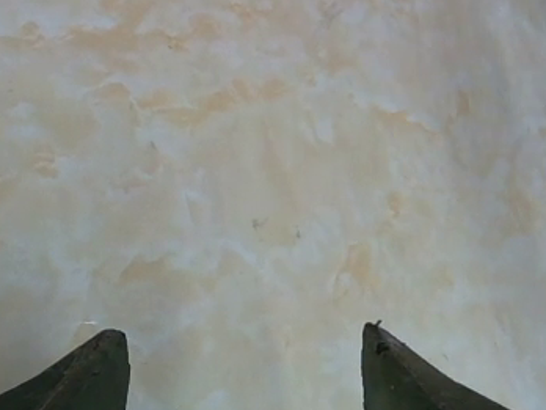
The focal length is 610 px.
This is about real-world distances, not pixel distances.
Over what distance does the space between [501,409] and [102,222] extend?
0.511ft

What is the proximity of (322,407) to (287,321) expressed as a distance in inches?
1.55

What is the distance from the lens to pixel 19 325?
0.19 m

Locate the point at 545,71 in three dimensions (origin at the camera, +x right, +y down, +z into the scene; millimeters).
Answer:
(208, -101, 491)

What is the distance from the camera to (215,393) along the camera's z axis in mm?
223

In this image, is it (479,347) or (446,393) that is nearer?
(446,393)

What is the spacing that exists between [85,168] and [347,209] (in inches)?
5.24

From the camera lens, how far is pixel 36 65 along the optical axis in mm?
218

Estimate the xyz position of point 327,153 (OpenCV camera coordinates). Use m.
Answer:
(0.026, -0.025, 0.304)

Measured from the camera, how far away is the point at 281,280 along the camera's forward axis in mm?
261

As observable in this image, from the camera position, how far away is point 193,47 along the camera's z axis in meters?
0.27

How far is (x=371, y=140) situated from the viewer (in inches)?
12.90

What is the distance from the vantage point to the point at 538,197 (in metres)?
0.43

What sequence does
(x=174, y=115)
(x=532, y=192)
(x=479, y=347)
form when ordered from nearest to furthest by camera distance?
(x=174, y=115)
(x=479, y=347)
(x=532, y=192)

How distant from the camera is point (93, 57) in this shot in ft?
0.77

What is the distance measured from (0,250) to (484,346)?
26.0cm

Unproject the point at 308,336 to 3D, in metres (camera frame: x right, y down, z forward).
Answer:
(0.015, 0.057, 0.260)

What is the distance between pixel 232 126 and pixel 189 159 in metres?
0.03

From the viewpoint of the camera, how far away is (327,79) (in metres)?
0.32

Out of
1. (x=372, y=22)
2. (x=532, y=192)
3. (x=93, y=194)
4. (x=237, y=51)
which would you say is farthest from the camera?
(x=532, y=192)

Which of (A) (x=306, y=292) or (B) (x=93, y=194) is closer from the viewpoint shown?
(B) (x=93, y=194)

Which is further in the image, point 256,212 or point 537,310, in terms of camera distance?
point 537,310

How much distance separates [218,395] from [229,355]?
1.6cm
